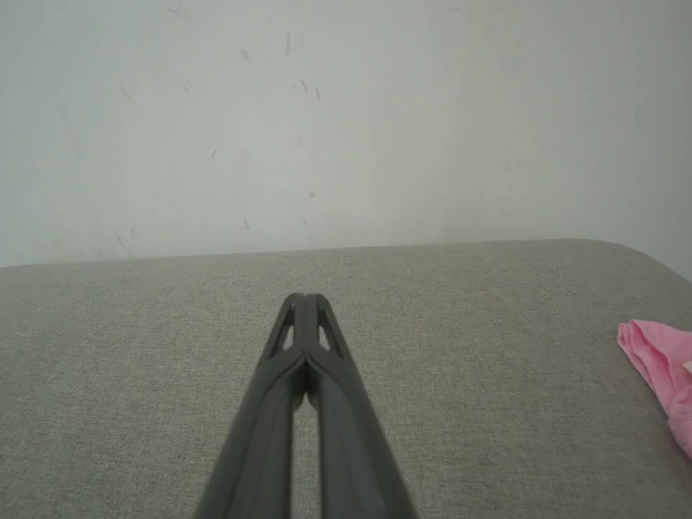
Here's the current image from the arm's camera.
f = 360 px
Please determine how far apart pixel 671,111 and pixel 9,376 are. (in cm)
82.8
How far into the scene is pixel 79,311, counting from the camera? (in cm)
36.1
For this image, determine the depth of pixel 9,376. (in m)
0.275
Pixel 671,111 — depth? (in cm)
50.7
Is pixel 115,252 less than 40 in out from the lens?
yes
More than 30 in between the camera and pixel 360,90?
no
